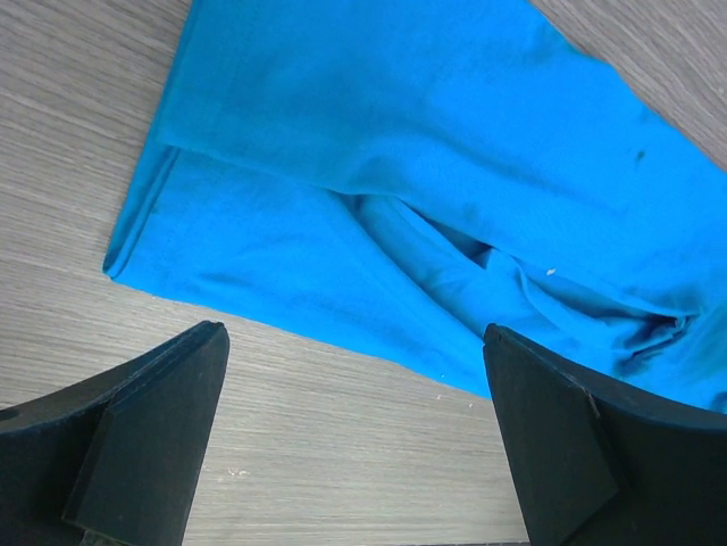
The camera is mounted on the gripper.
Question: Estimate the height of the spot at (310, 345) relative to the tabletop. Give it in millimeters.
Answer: It's 0 mm up.

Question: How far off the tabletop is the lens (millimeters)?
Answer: It's 204 mm up.

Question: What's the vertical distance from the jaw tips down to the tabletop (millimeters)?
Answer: I'd estimate 91 mm.

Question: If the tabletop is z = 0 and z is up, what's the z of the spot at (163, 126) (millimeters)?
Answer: It's 18 mm up.

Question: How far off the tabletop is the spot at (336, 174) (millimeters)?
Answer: Its height is 15 mm.

